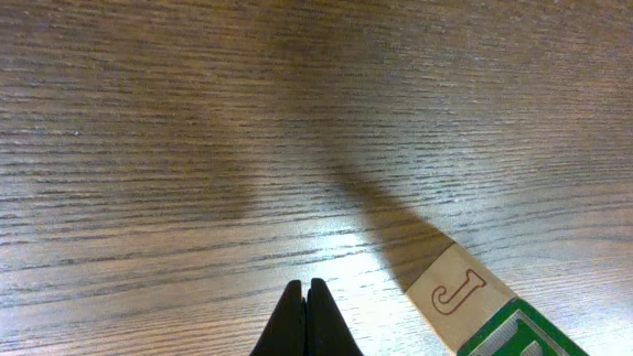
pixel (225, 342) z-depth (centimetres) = 12.6
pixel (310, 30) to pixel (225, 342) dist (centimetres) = 10.6
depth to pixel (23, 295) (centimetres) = 9.4
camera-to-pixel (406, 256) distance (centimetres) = 13.8
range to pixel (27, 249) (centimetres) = 9.0
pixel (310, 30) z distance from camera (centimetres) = 9.0
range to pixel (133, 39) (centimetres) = 7.8
